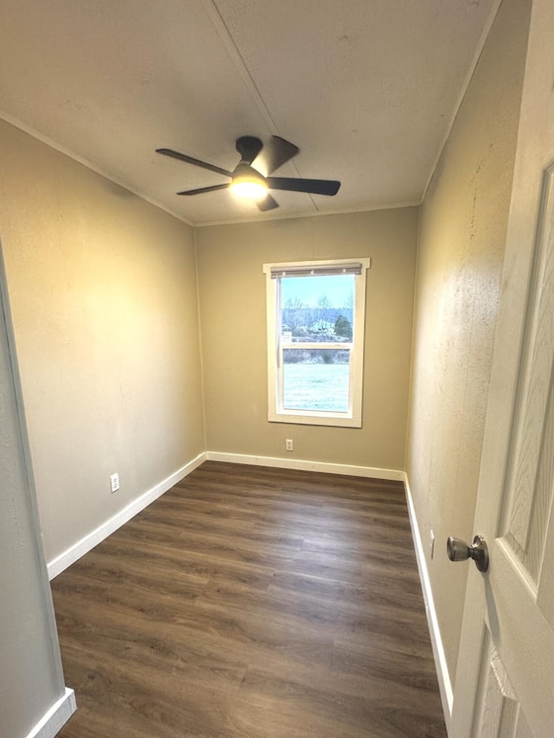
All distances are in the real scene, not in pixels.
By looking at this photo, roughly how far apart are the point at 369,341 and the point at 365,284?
1.71 ft

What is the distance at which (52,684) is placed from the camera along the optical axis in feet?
3.73

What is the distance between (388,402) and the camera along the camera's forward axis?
124 inches

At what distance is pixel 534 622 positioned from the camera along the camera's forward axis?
18.7 inches

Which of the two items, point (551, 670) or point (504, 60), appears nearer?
point (551, 670)

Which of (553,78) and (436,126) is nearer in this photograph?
(553,78)

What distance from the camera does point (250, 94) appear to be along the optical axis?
1.61 m

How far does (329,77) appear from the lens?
1511 millimetres

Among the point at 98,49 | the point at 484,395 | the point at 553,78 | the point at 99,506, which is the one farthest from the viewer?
the point at 99,506

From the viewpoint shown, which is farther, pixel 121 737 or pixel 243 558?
pixel 243 558

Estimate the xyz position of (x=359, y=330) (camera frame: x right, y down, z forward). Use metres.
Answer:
(0.78, -0.35, 3.15)

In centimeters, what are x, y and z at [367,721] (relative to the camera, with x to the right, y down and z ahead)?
(34, 132, 115)

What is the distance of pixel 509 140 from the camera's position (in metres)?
0.99

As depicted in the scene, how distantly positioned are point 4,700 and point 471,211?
2304mm

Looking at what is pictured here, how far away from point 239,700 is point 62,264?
2.40m

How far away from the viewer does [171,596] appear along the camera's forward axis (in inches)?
70.0

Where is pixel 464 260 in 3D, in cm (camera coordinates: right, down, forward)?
(77, -44, 139)

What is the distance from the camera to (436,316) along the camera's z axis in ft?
6.35

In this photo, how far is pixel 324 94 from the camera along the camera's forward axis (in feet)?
5.30

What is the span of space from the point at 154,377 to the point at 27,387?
110 centimetres

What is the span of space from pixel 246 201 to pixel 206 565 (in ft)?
8.95

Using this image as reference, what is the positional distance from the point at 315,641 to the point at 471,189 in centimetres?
207

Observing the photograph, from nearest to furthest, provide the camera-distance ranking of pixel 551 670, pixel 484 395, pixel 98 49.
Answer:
pixel 551 670 < pixel 484 395 < pixel 98 49
